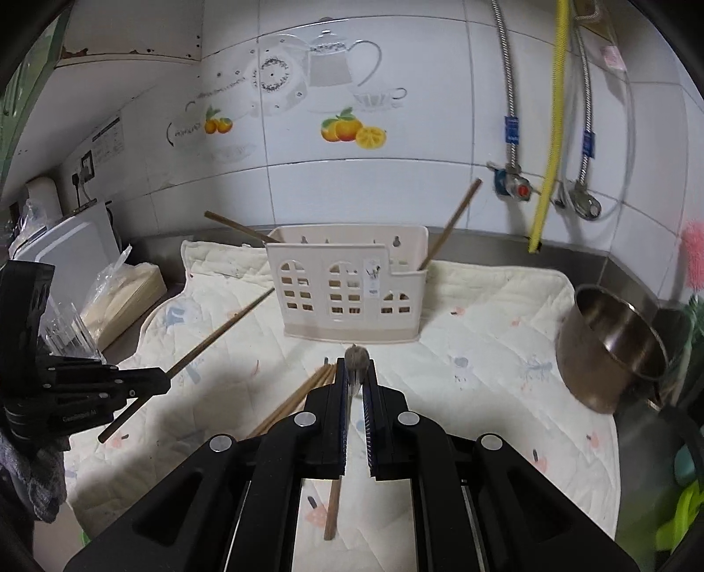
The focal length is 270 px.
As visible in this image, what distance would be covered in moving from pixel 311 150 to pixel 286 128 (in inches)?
2.33

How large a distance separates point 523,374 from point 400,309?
0.19 m

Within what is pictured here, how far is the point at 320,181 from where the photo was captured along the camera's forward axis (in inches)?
16.08

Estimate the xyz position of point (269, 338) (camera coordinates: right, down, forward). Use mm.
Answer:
(-118, 57, 379)

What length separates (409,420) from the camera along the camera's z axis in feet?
0.24

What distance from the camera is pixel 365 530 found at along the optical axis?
165 mm

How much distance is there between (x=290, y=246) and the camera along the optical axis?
0.977ft

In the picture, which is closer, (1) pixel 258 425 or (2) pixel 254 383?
(1) pixel 258 425

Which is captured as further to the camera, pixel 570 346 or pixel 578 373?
pixel 570 346

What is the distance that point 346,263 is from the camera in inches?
11.78

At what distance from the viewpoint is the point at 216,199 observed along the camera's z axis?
0.46m

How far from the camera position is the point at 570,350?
256mm

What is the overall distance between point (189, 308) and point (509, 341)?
53.1 centimetres

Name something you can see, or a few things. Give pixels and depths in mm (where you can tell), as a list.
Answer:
- steel pot (616, 348)
- holder (348, 291): 321 mm
- tissue pack (128, 295): 422 mm
- tap (515, 185): 287 mm

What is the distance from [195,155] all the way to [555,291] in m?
0.71

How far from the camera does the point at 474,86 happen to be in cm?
27.3

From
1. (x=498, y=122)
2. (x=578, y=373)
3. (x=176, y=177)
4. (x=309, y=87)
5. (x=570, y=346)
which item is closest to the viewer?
(x=578, y=373)

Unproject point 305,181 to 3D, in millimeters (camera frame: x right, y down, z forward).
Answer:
(-76, -194, 414)
